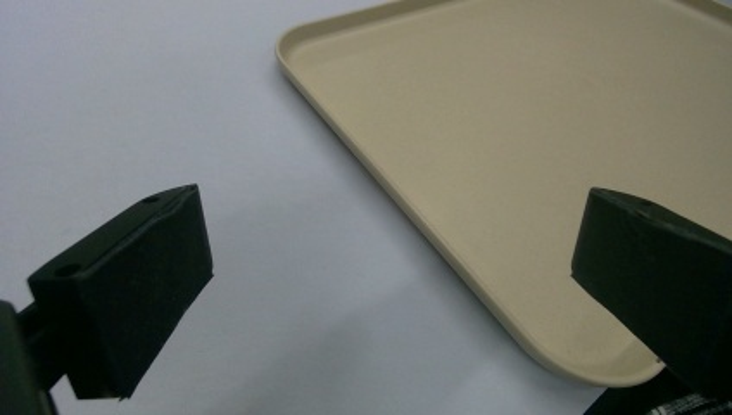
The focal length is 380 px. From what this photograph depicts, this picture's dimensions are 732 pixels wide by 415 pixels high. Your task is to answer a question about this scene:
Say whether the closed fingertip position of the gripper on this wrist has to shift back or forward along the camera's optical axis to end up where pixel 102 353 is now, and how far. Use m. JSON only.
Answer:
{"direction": "back", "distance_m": 0.054}

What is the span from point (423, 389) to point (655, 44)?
339 mm

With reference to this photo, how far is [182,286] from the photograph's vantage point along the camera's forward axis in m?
0.08

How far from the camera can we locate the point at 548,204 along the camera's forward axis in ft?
0.65

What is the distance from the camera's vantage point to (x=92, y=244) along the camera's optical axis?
62 millimetres

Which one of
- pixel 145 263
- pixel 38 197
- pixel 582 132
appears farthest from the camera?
pixel 582 132

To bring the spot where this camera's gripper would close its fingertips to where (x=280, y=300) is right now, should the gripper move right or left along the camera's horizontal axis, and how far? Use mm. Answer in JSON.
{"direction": "left", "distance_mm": 45}

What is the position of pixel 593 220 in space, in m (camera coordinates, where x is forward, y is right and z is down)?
(0.086, 0.052, 0.003)

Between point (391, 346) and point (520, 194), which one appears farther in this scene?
point (520, 194)

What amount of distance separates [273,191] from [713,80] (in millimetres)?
333

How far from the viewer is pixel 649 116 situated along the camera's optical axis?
0.25 meters

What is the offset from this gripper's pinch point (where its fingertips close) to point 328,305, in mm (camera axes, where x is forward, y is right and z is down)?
(43, -25, 38)

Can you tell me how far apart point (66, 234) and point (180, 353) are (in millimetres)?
78

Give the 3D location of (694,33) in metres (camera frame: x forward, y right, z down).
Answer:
(0.320, 0.282, -0.149)

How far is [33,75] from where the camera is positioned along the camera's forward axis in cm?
21.9

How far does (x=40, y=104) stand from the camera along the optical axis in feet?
0.68

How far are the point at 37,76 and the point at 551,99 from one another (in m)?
0.32

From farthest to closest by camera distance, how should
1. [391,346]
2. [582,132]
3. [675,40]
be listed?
[675,40] → [582,132] → [391,346]

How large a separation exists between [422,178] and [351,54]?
116mm

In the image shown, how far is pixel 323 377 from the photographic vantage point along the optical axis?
0.14 meters

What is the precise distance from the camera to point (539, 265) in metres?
0.17

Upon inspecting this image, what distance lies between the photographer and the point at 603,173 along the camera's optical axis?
215mm

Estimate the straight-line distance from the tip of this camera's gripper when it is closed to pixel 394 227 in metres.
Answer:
0.07

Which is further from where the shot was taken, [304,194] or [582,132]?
[582,132]

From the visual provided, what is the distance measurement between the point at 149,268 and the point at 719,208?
0.896 ft

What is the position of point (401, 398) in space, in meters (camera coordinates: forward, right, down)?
(0.136, 0.013, 0.069)
